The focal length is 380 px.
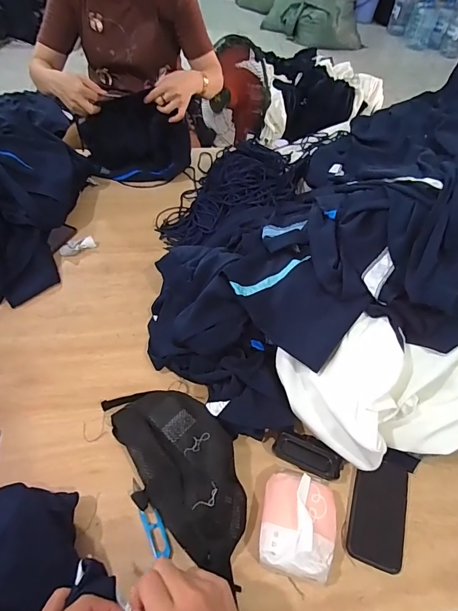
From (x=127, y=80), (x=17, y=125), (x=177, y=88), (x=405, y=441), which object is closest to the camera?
(x=405, y=441)

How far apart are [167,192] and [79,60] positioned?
0.493 metres

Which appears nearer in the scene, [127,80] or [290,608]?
[290,608]

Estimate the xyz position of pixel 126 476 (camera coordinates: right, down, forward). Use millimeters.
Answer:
(-159, 265, 589)

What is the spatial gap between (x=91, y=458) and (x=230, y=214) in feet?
1.964

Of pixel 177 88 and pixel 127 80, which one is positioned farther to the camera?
pixel 127 80

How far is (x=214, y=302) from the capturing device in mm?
636

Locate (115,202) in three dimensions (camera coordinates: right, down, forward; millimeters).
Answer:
(-305, -276, 1016)

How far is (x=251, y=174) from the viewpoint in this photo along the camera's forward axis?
0.955 meters

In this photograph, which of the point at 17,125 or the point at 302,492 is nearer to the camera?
the point at 302,492

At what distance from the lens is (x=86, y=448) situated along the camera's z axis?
61.2cm

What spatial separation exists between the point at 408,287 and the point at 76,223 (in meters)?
0.778

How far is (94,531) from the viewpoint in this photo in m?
0.544

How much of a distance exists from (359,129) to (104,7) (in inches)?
29.74

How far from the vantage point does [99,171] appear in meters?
1.104

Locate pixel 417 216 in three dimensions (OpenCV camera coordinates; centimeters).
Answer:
(29.0, -13.7, 58.4)

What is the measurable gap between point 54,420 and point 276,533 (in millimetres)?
397

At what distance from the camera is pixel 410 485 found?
610 mm

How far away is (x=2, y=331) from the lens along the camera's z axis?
75.0cm

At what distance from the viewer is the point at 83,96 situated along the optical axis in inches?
35.10

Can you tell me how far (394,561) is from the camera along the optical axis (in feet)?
1.770

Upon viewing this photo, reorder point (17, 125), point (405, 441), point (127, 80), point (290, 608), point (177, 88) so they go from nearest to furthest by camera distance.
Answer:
point (290, 608) < point (405, 441) < point (177, 88) < point (17, 125) < point (127, 80)

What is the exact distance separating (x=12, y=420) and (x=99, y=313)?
0.820 ft
